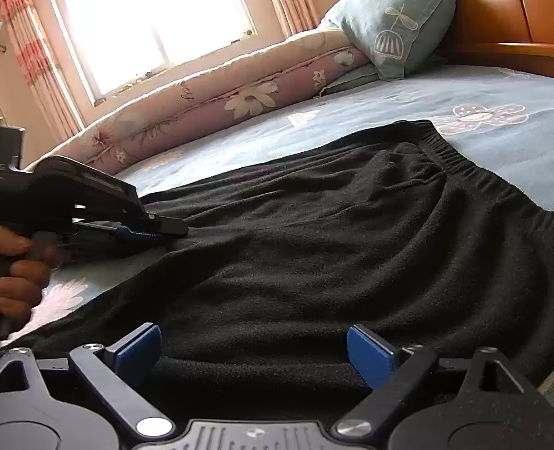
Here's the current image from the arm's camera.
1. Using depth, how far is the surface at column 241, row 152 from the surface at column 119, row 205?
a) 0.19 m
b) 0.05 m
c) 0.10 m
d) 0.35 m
d
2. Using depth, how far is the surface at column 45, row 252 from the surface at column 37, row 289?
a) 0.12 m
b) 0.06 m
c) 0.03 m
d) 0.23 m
c
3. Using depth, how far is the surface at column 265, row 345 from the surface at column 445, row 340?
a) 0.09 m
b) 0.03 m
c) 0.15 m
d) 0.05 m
a
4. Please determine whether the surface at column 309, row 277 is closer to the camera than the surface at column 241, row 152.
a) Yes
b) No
a
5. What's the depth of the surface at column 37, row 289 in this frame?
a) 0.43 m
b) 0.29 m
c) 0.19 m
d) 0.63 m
c
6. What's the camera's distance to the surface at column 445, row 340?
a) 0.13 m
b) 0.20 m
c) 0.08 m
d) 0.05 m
a
